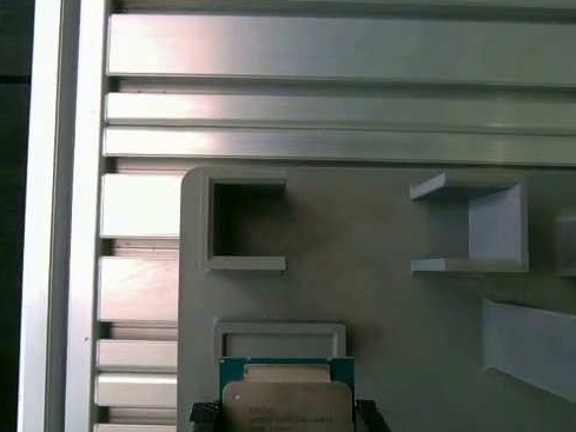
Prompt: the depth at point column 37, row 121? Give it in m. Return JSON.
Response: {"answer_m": 0.222}

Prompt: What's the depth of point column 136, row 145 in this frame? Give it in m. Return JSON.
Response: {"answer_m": 0.225}

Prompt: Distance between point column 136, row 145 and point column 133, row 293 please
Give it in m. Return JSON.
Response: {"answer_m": 0.072}

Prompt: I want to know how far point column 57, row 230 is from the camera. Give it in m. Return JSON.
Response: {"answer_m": 0.219}

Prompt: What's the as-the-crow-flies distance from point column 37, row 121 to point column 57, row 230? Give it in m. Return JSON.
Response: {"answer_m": 0.054}

